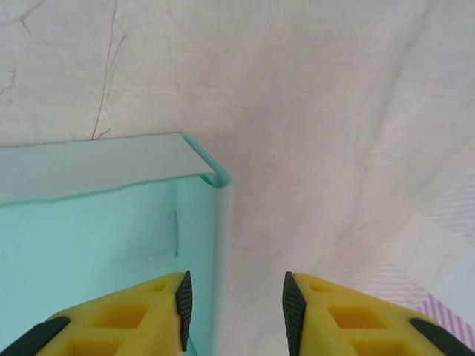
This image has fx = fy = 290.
**Question:** Is the box @ (97,245) less than 7 inches from where the fingers end?
[1] No [2] Yes
**Answer:** 2

